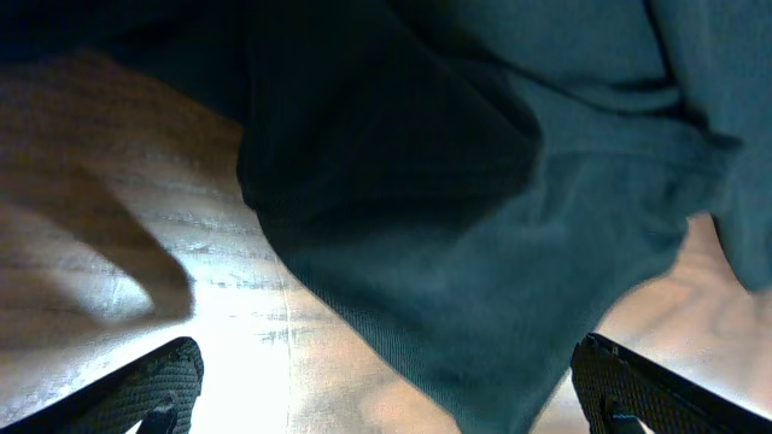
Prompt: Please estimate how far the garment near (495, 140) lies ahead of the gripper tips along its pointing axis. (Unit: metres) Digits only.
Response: 0.063

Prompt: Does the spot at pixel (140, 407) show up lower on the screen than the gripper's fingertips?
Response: yes

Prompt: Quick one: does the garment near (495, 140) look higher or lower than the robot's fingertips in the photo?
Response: higher

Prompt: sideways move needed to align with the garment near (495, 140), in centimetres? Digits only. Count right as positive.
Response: 3.8

